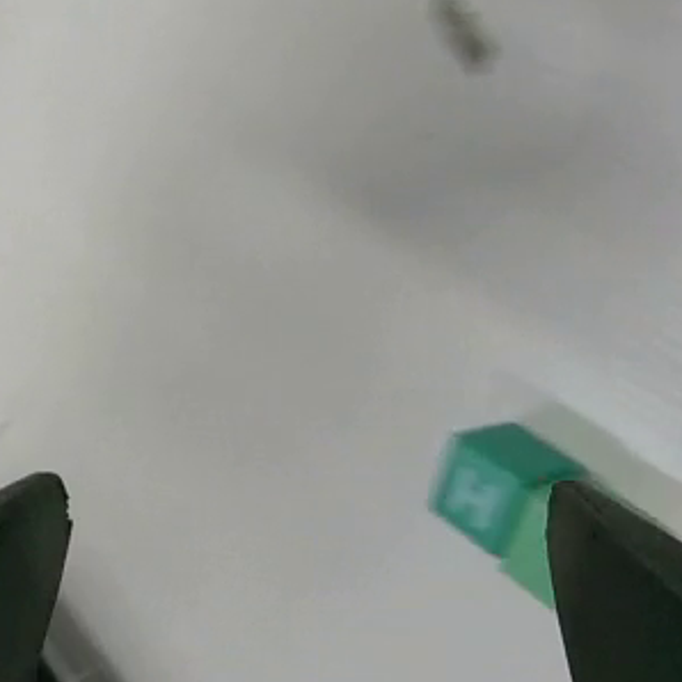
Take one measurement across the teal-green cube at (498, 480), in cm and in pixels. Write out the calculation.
Actual span ~ 3.8 cm
Edge pixels: (461, 530), (533, 435)
Apparent span = sqrt((533 - 461)**2 + (530 - 435)**2) = 119 px
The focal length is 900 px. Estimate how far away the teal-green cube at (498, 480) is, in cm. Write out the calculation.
Distance from the camera = focal length * actual span / apparent span = 900 * 3.8 / 119 = 28.7 cm
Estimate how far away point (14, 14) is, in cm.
52.7
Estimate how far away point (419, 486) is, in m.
0.333
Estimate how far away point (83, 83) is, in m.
0.478
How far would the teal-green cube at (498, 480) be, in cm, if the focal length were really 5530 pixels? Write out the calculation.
Distance from the camera = focal length * actual span / apparent span = 5530 * 3.8 / 119 = 176.6 cm
